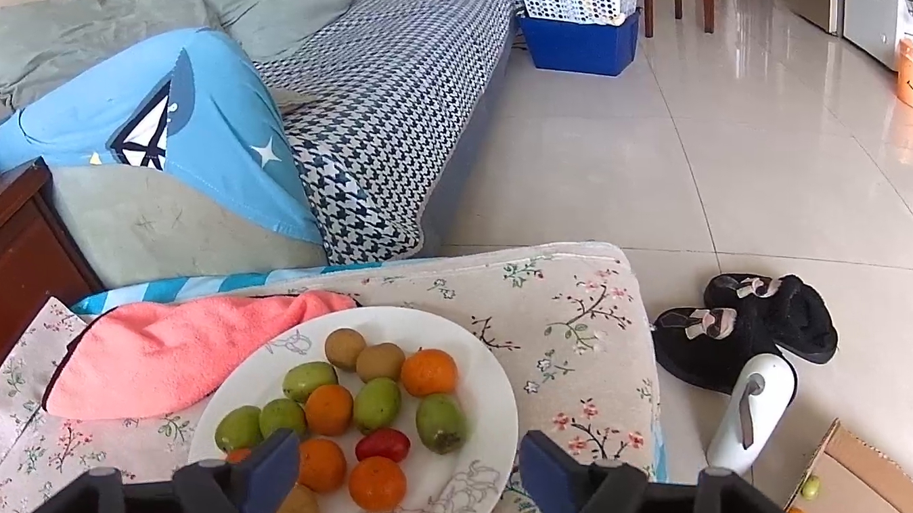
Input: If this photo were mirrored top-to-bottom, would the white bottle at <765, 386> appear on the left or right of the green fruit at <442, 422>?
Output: right
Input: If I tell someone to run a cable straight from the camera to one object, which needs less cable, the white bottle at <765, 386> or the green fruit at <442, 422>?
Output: the green fruit
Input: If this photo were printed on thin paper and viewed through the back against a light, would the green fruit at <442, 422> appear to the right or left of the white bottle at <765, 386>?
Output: right
